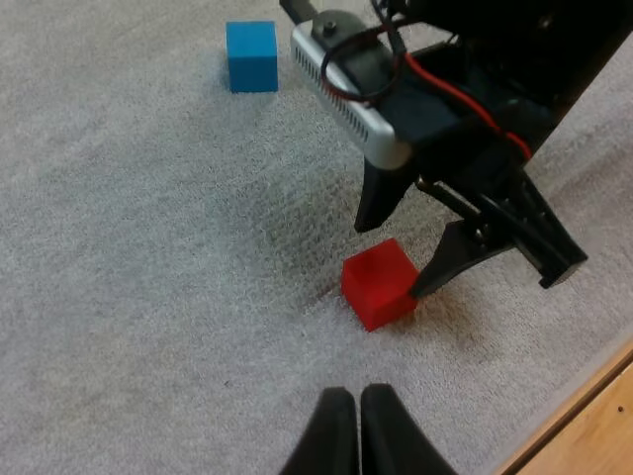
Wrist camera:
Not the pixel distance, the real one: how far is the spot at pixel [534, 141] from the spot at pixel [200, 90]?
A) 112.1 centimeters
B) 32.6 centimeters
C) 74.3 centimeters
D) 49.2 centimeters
B)
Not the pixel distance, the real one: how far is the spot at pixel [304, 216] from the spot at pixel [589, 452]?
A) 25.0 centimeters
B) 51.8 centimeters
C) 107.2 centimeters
A)
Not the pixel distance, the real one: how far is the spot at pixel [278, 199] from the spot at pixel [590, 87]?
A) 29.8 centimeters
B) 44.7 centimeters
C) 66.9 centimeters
A)
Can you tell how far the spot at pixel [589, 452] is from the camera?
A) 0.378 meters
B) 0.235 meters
A)
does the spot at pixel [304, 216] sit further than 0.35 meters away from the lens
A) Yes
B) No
A)
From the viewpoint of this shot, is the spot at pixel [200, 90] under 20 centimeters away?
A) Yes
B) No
B)
